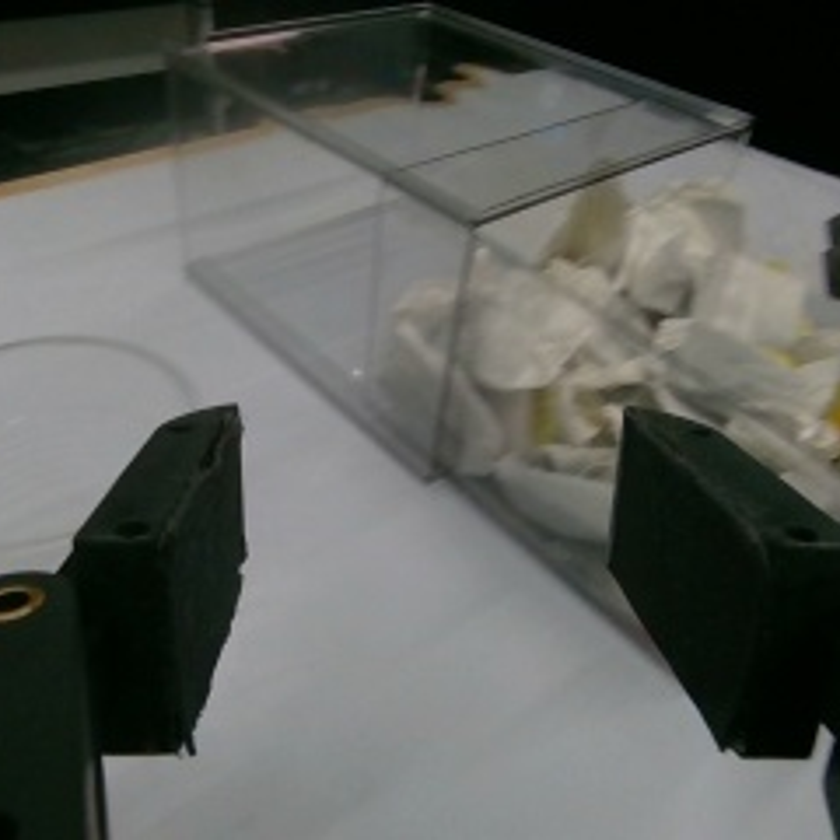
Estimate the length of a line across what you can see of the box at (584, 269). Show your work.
Actual span ≈ 18.6 cm
Edges: (437, 479), (705, 98)
Span in pixels = √((705 - 437)² + (479 - 98)²) = 466 px
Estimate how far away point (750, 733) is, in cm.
7.4
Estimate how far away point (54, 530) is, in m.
0.27
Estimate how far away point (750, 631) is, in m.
0.07
